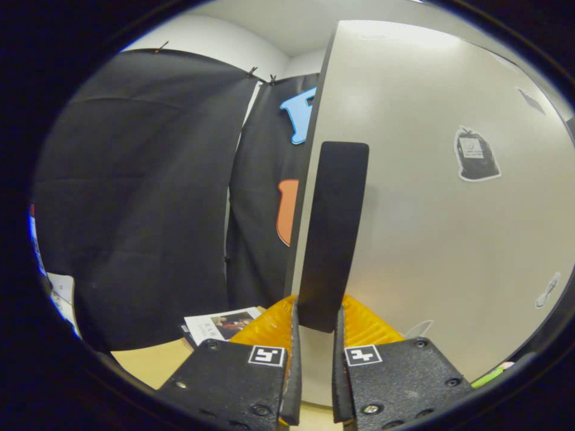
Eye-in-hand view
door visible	Yes.
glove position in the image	Not in view.
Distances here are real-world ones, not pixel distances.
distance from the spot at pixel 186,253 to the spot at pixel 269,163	20 inches.
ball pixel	Ball not found.
